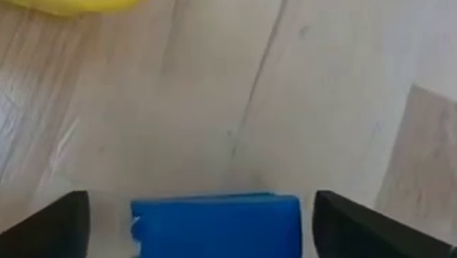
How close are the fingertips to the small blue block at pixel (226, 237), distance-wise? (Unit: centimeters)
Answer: My estimate: 1.3 cm.
